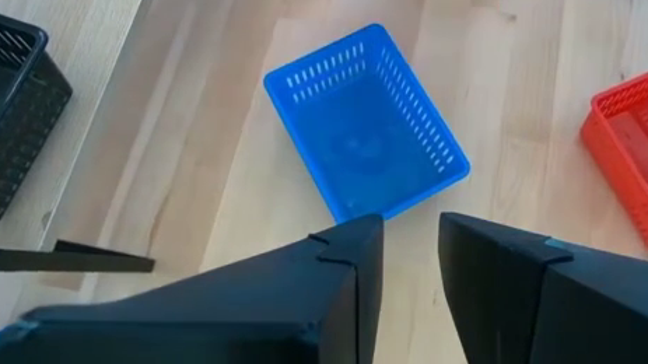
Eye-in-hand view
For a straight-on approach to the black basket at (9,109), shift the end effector 0.18 meters left and 0.01 meters up.
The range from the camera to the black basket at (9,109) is 0.22 meters.
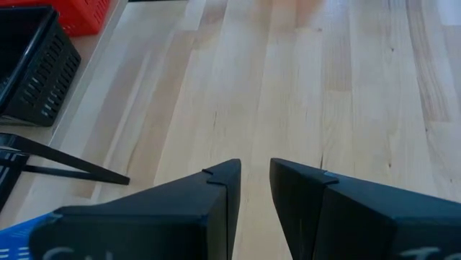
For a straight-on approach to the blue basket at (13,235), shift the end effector 0.29 meters left and 0.17 meters down.
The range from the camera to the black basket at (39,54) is 0.20 meters.
